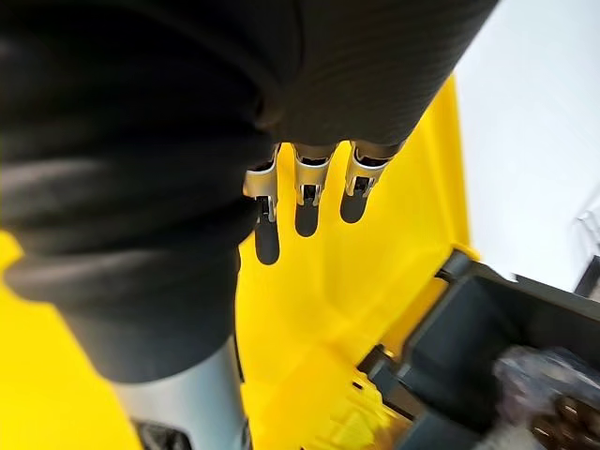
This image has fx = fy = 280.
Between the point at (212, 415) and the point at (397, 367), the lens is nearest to the point at (212, 415).
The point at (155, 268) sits 2.0 inches from the camera.
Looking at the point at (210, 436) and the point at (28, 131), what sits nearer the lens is the point at (28, 131).
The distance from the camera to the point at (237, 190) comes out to 2.4 inches.
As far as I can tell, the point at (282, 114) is 2.7 inches from the camera.
